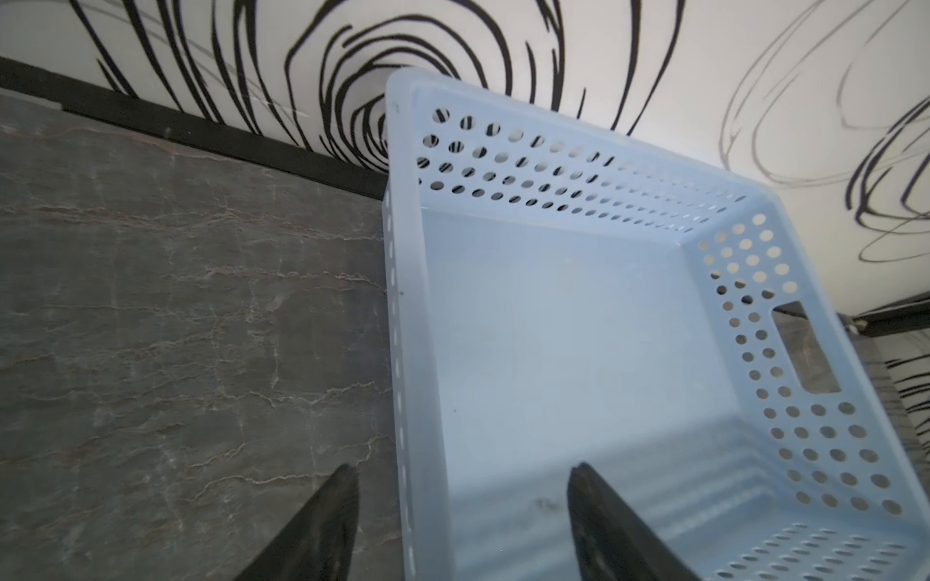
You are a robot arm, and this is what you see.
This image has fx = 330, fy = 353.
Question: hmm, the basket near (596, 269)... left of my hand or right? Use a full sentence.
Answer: The basket near (596, 269) is positioned to the gripper's right.

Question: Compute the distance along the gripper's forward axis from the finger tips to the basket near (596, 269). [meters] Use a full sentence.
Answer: The basket near (596, 269) lies ahead of the gripper tips, along the gripper axis, by 0.182 meters.

